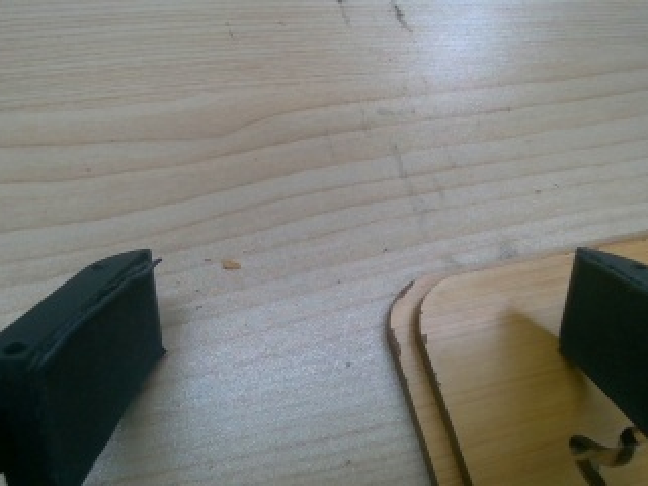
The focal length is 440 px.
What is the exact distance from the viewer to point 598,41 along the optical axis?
6.69 inches

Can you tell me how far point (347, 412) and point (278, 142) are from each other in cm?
7.7

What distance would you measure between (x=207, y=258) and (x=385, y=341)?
0.048 meters

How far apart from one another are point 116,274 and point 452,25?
0.152 metres

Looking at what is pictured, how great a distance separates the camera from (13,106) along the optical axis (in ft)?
0.413

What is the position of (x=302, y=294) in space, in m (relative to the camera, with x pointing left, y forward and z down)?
(0.005, 0.107, 0.013)

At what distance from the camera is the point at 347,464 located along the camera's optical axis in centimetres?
9.0

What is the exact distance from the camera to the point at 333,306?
10.6cm

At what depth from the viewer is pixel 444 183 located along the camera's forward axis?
0.128 metres

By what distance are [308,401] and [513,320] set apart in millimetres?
51

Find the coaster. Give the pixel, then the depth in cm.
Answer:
(515, 355), 9.9 cm

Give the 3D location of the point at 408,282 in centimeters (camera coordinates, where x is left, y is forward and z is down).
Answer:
(-2.1, 11.2, 1.0)

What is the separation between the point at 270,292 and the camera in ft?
0.348

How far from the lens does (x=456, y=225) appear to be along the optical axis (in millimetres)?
121

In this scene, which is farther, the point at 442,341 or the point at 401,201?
the point at 401,201

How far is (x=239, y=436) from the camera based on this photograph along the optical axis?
0.090 metres

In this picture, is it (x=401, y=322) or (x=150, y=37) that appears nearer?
(x=401, y=322)

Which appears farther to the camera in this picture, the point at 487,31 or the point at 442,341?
the point at 487,31
